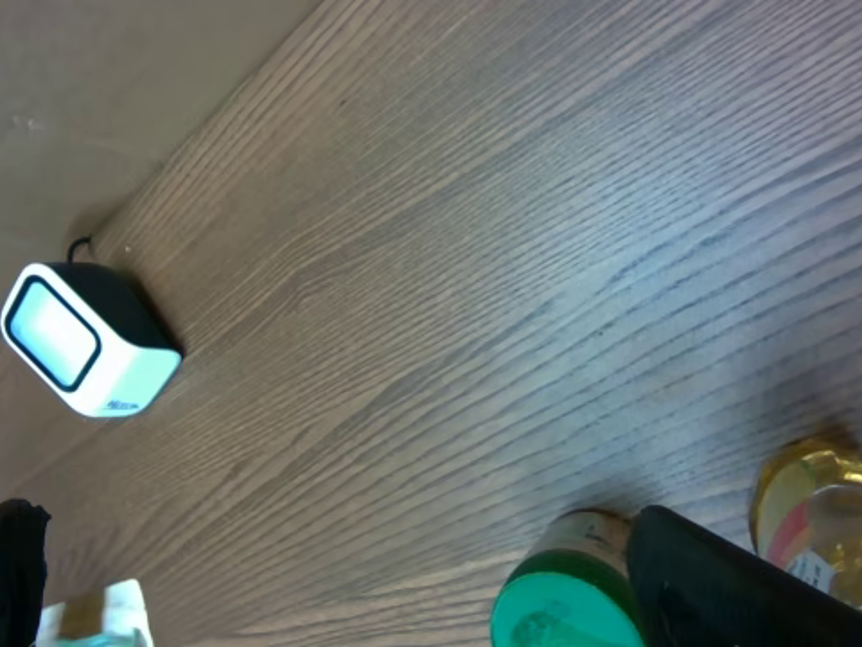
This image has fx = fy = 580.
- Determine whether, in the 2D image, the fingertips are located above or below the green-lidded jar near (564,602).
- above
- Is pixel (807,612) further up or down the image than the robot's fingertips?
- down
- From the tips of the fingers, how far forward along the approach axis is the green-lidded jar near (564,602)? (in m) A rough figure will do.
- approx. 0.10 m
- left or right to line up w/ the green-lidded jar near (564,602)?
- right
